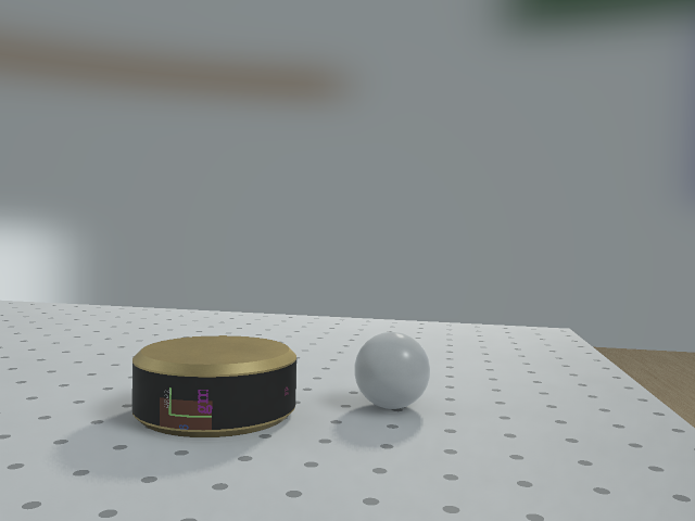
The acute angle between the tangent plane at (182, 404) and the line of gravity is 0 deg.
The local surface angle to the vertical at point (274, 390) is 0 deg.
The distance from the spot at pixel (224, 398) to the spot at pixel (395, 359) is 0.093 m.
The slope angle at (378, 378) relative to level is 89 deg.
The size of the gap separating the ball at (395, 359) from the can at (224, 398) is 0.033 m.
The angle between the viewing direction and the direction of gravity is 87 deg.
